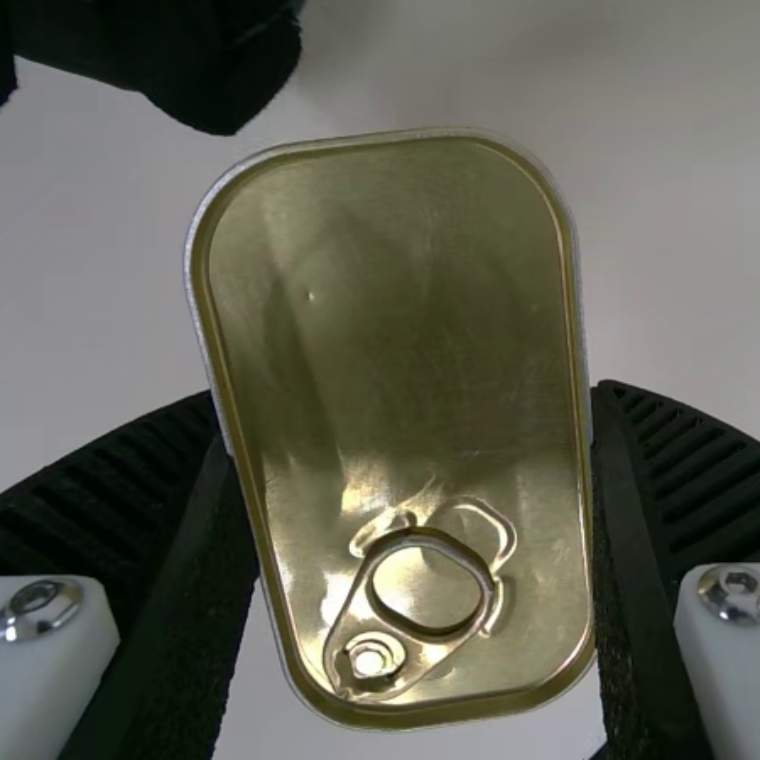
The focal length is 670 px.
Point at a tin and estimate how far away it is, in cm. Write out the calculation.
Position in the image: (392, 336)
Opposite edges: (365, 135), (433, 724)
Apparent size = sqrt((433 - 365)^2 + (724 - 135)^2) = 593 px
Real size ≈ 9.3 cm
Depth = focal length * real size / apparent size = 670 * 9.3 / 593 = 10.5 cm
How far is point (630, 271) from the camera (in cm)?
27.1
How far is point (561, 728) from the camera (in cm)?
28.5
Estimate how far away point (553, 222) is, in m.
0.098
